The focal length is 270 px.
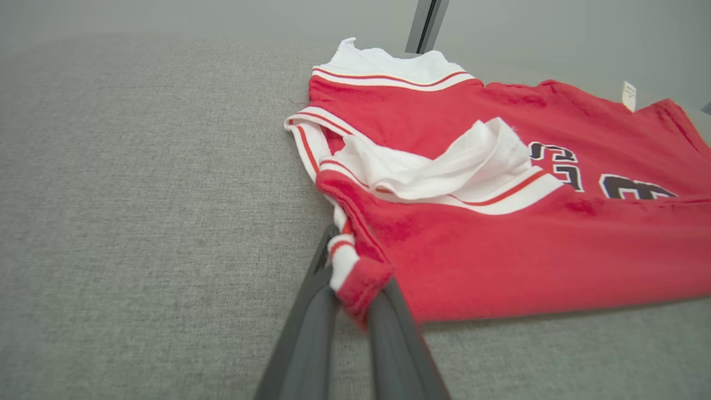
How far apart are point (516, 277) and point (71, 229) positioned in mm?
216

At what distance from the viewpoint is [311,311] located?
0.218 ft

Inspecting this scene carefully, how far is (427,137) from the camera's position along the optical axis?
192 millimetres

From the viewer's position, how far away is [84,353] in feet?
0.31

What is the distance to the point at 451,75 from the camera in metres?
0.26

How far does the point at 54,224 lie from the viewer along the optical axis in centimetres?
12.3

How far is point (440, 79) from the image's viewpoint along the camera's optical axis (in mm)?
253

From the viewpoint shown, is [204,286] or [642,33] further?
[642,33]

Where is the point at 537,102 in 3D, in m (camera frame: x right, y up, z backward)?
(0.172, 0.105, -0.253)

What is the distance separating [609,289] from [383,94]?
0.646 ft

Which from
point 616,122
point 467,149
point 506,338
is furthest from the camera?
point 616,122

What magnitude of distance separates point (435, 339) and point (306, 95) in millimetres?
195

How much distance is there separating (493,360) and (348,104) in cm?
18.7

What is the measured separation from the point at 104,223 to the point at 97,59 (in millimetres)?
211

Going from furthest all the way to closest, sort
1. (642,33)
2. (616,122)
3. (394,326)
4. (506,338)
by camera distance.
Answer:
(642,33), (616,122), (506,338), (394,326)

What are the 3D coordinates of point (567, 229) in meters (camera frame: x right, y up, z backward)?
(0.123, -0.010, -0.155)

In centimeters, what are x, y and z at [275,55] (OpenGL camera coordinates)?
(-8.0, 15.7, -26.8)

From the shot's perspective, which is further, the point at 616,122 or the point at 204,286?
the point at 616,122

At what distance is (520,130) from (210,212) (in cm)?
23.5

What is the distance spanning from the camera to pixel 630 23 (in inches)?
24.04

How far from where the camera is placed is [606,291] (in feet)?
0.45

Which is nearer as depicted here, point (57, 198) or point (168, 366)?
point (168, 366)

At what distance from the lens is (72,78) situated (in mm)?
207
